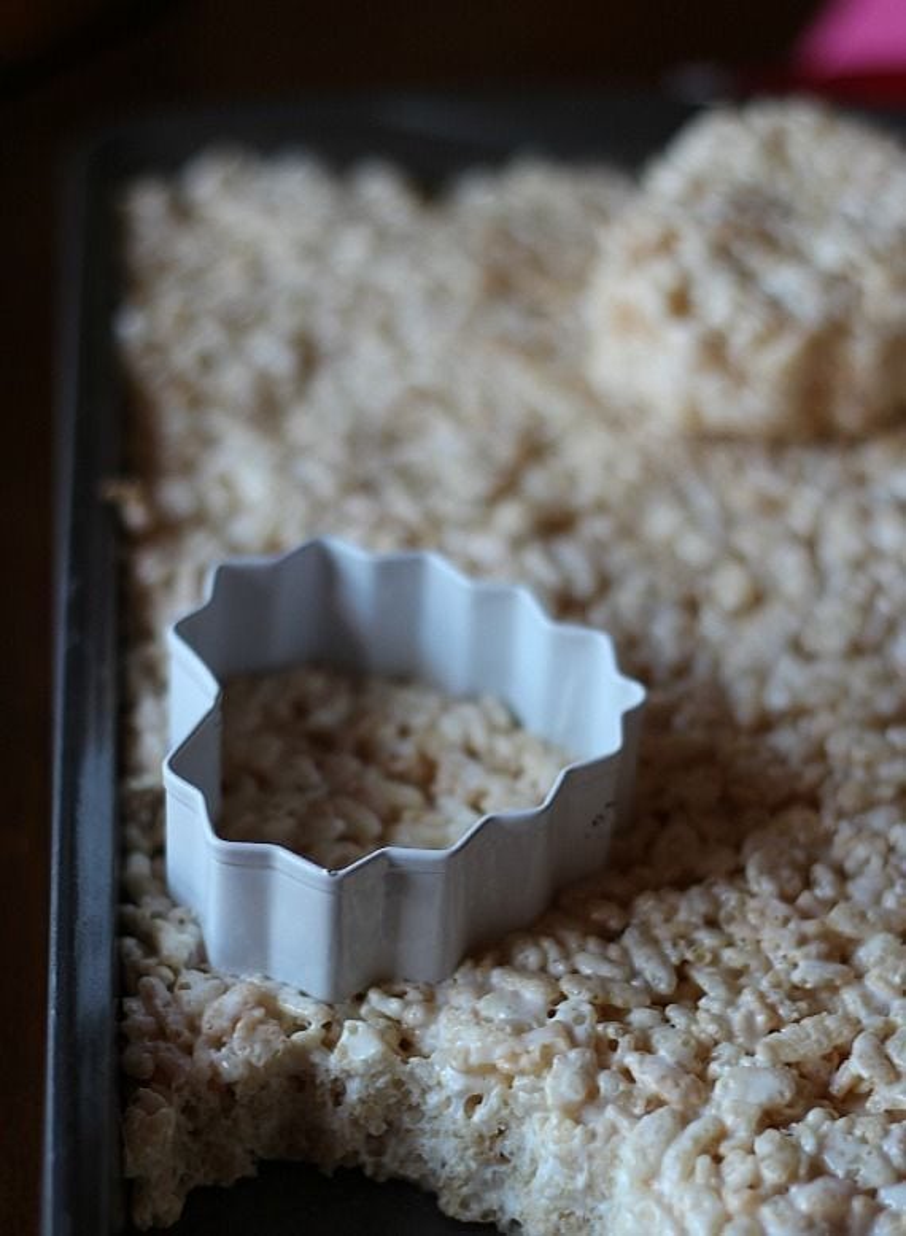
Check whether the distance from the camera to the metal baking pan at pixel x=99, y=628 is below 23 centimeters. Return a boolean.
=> False
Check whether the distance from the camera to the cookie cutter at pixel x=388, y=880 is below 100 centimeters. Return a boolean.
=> True
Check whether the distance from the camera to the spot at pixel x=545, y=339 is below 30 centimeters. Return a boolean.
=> False
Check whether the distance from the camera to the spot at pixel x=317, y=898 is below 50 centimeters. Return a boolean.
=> True
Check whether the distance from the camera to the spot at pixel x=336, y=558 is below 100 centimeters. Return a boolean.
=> True
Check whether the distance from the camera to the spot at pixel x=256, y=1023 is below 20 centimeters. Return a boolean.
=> False
